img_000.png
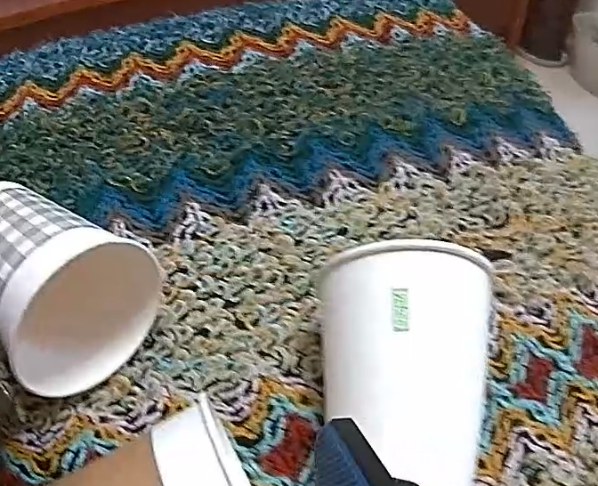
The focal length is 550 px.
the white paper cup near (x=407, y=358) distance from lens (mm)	172
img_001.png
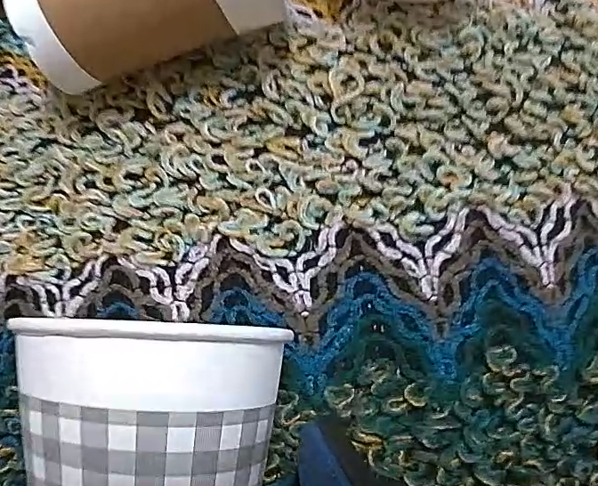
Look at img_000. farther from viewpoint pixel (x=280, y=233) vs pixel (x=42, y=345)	pixel (x=280, y=233)
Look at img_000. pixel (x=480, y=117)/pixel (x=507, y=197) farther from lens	pixel (x=480, y=117)
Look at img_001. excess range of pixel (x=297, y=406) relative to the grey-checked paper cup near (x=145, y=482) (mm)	61
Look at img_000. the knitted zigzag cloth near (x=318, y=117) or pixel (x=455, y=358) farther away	knitted zigzag cloth near (x=318, y=117)
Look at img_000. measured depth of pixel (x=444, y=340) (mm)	176
